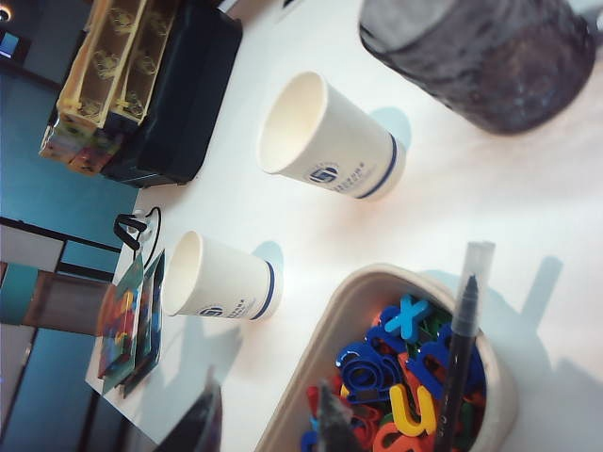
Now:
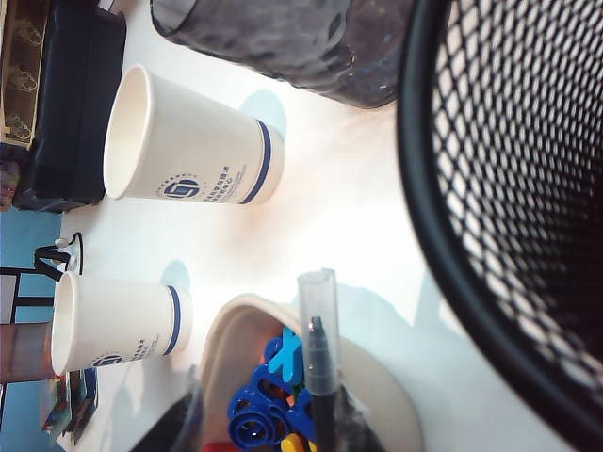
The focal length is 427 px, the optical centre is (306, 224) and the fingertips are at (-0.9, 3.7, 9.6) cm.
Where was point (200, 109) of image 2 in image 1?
[354, 114]
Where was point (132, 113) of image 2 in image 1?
[289, 108]
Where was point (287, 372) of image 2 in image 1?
[406, 331]
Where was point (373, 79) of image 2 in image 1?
[518, 112]
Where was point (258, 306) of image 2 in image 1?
[393, 273]
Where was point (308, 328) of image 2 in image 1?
[465, 282]
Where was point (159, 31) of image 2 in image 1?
[367, 48]
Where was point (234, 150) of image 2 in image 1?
[370, 151]
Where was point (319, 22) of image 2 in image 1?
[497, 60]
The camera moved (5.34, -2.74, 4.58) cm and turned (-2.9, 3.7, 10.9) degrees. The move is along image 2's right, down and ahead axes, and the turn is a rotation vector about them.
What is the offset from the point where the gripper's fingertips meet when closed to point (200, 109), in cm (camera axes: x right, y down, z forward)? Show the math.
In image 1: (354, 114)
Lens distortion: small
With the camera's turn undone = (354, 114) rotated by (2.9, -3.7, -10.9) degrees = (303, 87)
Disparity in x = 303 - 200 = 103 px
Pixels from centre = 303 - 306 = -3 px
Depth = (focal length * move right - pixels from centre * move ahead) / disparity = (427 * 5.34 - (-3) * 4.58) / 103 = (2280.18 - (-13.74)) / 103 = 2293.92 / 103 = 22.3 cm
Right of the camera = (x - centre x) * depth / focal length = (200 - 306) * 22.3 / 427 = -5.5 cm
Down from the camera = (y - centre y) * depth / focal length = (109 - 224) * 22.3 / 427 = -6.0 cm
Offset = (right, down, depth) - fingertips = (-5.5, -6.0, 22.3) - (-0.9, 3.7, 9.6) = (-4.6, -9.7, 12.7) cm
Would the fingertips close on that exact spot? no
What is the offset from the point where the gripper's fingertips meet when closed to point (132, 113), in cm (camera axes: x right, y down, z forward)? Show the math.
In image 1: (289, 108)
Lens distortion: small
With the camera's turn undone = (289, 108) rotated by (2.9, -3.7, -10.9) degrees = (237, 92)
Disparity in x = 237 - 132 = 105 px
Pixels from centre = 237 - 306 = -69 px
Depth = (focal length * move right - pixels from centre * move ahead) / disparity = (427 * 5.34 - (-69) * 4.58) / 105 = (2280.18 - (-316.02)) / 105 = 2596.2 / 105 = 24.7 cm
Right of the camera = (x - centre x) * depth / focal length = (132 - 306) * 24.7 / 427 = -10.1 cm
Down from the camera = (y - centre y) * depth / focal length = (113 - 224) * 24.7 / 427 = -6.4 cm
Offset = (right, down, depth) - fingertips = (-10.1, -6.4, 24.7) - (-0.9, 3.7, 9.6) = (-9.2, -10.1, 15.1) cm
Would the fingertips close on that exact spot? no
